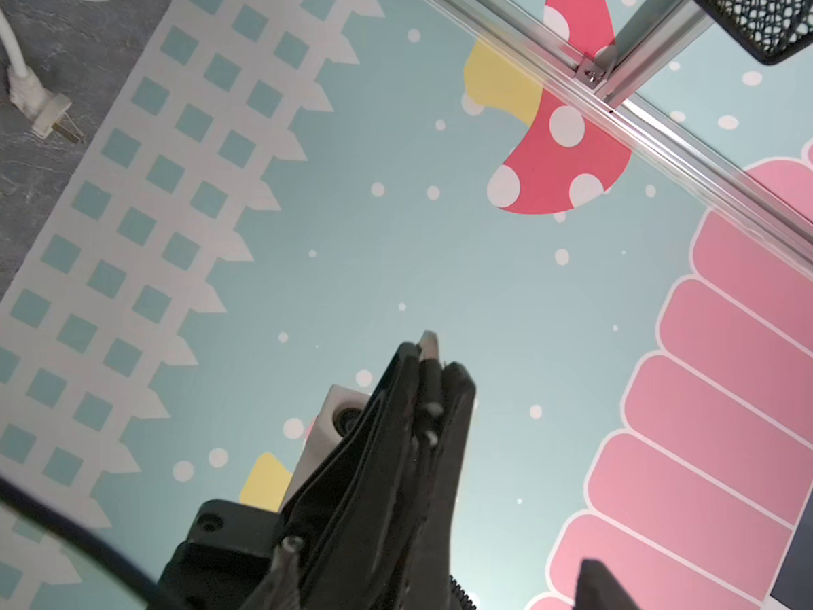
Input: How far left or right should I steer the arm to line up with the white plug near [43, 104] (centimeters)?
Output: The left-right offset of the white plug near [43, 104] with respect to the end effector is 27.6cm to the left.
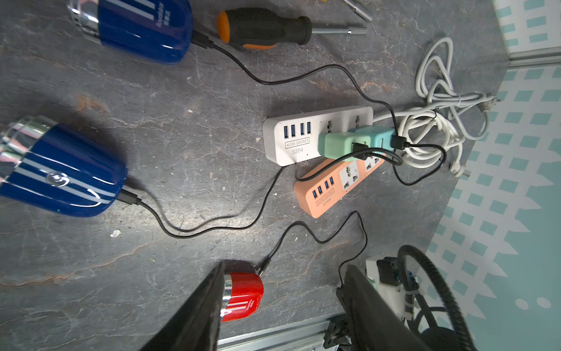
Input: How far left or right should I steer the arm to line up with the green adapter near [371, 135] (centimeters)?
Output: The left-right offset of the green adapter near [371, 135] with respect to the end effector is 10.3cm to the right.
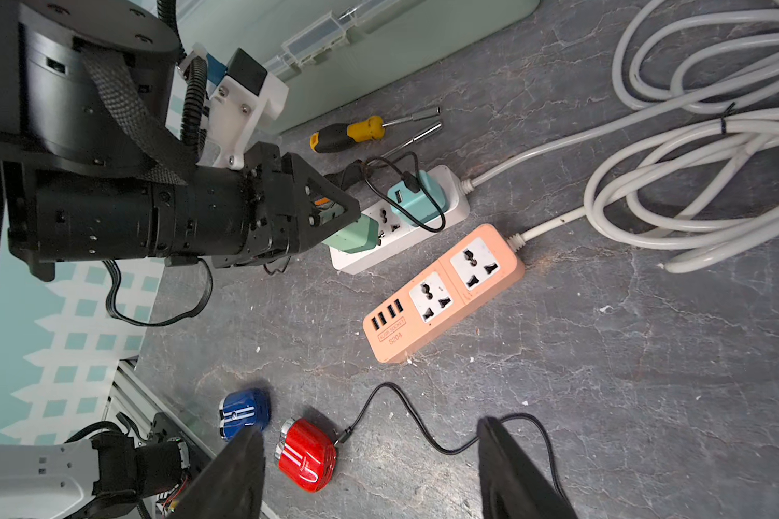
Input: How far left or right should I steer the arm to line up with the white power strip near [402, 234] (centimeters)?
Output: The left-right offset of the white power strip near [402, 234] with respect to the end effector is 3.6cm to the right.
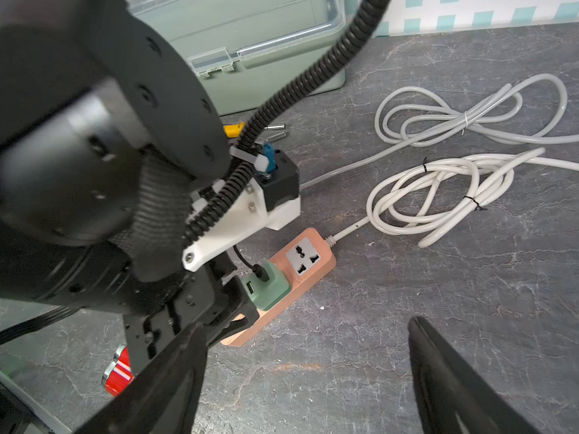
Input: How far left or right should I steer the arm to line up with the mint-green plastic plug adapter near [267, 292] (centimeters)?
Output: The left-right offset of the mint-green plastic plug adapter near [267, 292] with respect to the end effector is 4.1cm to the left.
